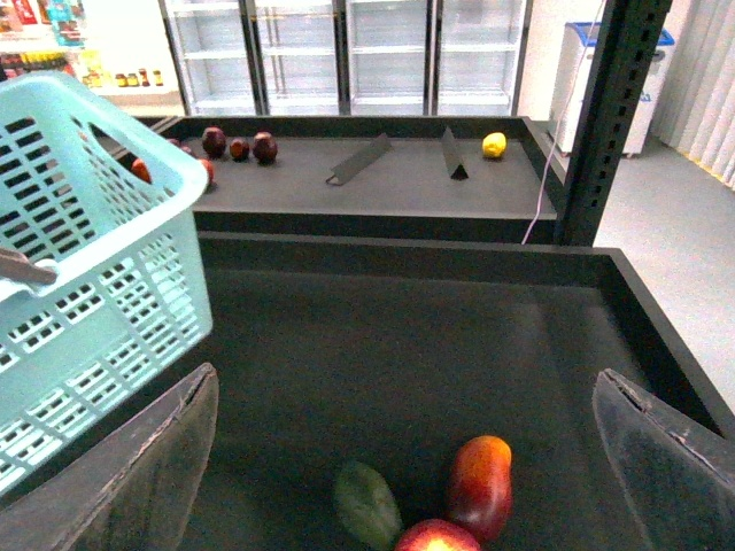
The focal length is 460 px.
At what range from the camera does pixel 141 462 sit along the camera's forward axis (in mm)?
71

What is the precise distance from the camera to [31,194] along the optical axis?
0.45 meters

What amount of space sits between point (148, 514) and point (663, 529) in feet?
0.29

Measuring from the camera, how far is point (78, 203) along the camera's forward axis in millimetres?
477

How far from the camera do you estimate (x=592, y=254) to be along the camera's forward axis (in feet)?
2.55

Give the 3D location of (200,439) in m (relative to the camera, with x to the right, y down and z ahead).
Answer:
(-0.033, 0.031, 0.089)

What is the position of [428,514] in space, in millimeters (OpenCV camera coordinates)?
(62, 239, 465)

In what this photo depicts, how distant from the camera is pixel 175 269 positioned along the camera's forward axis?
346 millimetres

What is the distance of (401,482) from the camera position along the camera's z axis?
49.6 centimetres

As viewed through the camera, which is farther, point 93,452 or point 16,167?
point 16,167

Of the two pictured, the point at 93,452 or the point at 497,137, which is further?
the point at 497,137

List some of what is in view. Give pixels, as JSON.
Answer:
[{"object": "round red-yellow apple", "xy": [436, 537]}]

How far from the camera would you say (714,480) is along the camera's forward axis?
0.07 meters

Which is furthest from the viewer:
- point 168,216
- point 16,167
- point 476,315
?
point 476,315

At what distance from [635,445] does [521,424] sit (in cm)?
51.9

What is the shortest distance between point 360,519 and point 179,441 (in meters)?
0.42

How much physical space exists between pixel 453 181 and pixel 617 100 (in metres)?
0.56

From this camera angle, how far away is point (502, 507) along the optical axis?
1.437 feet
